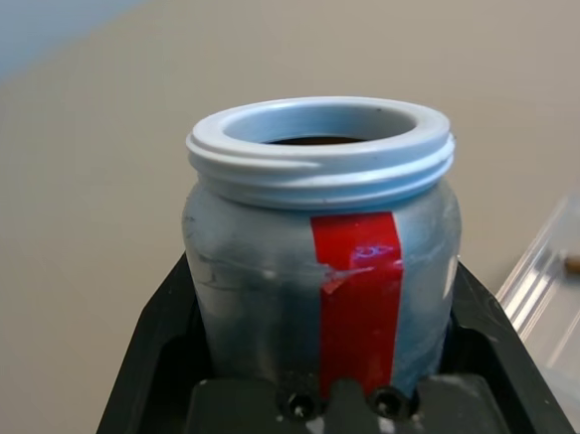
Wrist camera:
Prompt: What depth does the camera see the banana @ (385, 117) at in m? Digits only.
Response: Banana not visible.

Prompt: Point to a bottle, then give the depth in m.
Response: (312, 233), 0.064 m

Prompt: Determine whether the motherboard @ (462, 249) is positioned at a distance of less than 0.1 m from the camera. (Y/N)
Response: Not in view.

